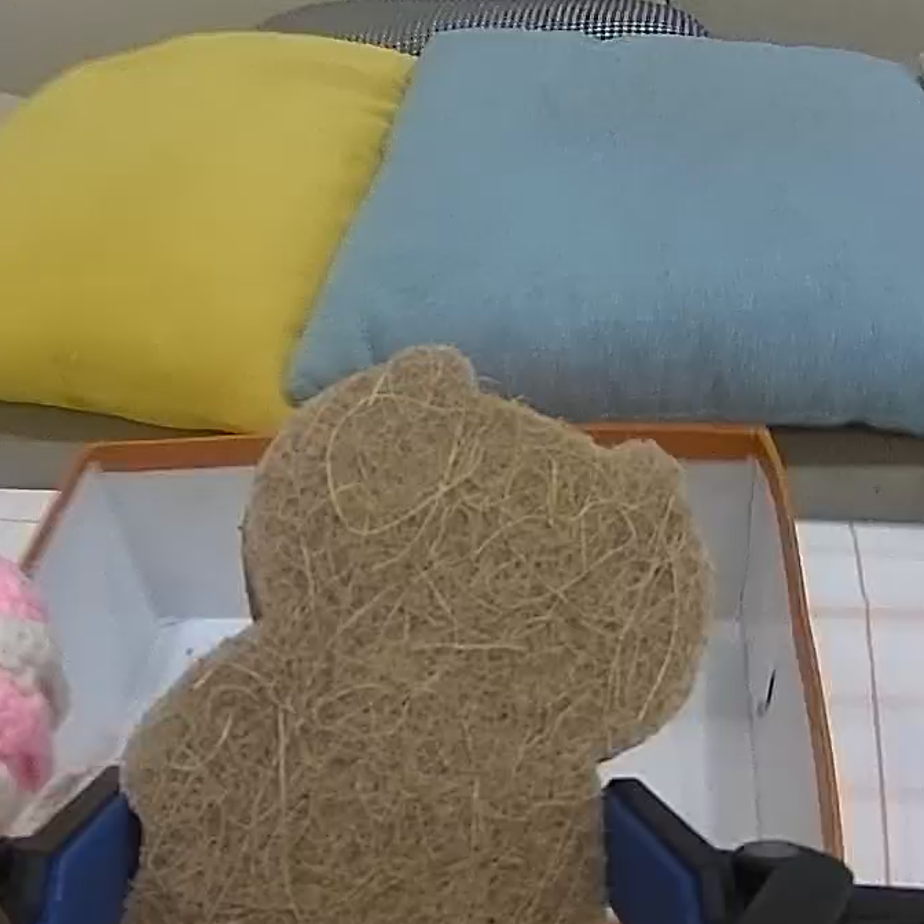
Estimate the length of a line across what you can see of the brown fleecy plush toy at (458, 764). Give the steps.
Real size ≈ 5.5 cm
Endpoints: (213, 650), (599, 830)
Apparent size = √((599 - 213)² + (830 - 650)²) = 426 px
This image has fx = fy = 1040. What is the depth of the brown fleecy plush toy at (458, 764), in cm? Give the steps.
Depth = focal length × real size / apparent size = 1040 × 5.5 / 426 = 13.4 cm
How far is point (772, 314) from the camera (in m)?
0.514
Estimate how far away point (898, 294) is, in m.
0.504
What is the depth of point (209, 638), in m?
0.508
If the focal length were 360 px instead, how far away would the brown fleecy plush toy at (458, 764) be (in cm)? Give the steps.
Depth = focal length × real size / apparent size = 360 × 5.5 / 426 = 4.6 cm
